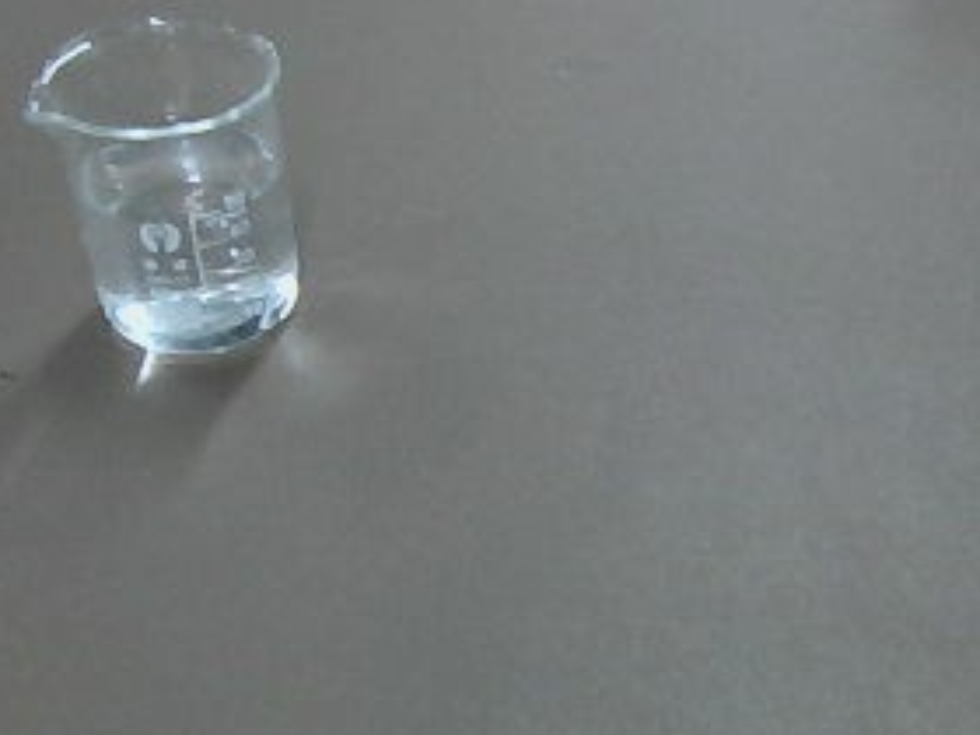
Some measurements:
How long is the cup seen at column 201, row 155 from one end to the other?
(1) 0.15 metres (2) 0.07 metres
2
From this photo, how wide is the cup seen at column 201, row 155?
(1) 0.09 metres (2) 0.04 metres (3) 0.21 metres
2
depth of the cup seen at column 201, row 155
(1) 0.22 metres (2) 0.14 metres (3) 0.51 metres (4) 0.33 metres
4
